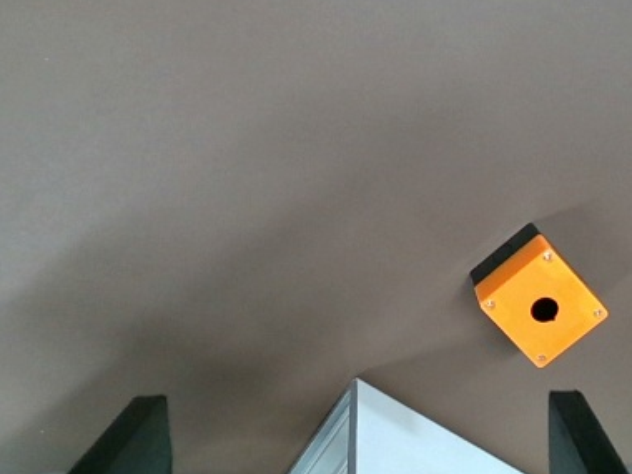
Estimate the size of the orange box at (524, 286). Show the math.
Actual size ≈ 9.7 cm
Endpoints: (495, 251), (573, 343)
Size in pixels = √((573 - 495)² + (343 - 251)²) = 121 px
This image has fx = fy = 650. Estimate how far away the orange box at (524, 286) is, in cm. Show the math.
Depth = focal length × actual size / size in pixels = 650 × 9.7 / 121 = 52.1 cm
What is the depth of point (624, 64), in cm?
51.5
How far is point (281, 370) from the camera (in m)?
0.575
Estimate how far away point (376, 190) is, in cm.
53.7
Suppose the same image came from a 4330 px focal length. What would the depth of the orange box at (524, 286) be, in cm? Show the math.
Depth = focal length × actual size / size in pixels = 4330 × 9.7 / 121 = 347.1 cm
